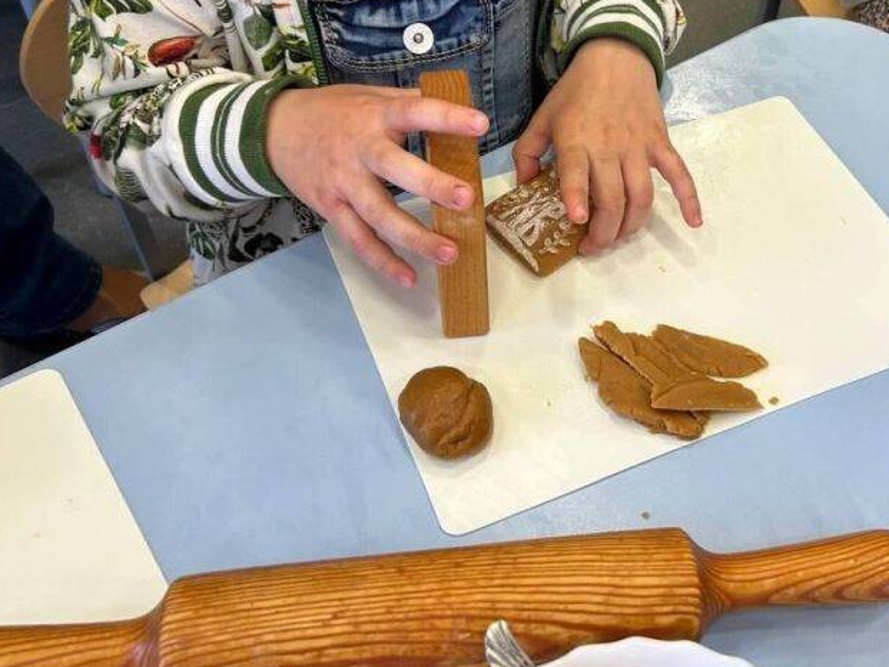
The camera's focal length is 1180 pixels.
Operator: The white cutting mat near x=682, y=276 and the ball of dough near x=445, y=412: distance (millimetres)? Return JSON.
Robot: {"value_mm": 139}
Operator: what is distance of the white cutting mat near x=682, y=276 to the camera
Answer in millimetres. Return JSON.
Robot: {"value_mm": 566}
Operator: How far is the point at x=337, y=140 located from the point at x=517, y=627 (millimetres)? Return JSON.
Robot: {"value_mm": 227}
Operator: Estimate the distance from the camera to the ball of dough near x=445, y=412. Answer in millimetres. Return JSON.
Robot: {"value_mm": 492}
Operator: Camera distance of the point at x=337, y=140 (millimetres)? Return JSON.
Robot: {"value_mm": 519}
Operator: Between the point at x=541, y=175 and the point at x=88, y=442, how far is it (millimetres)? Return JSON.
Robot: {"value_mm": 240}
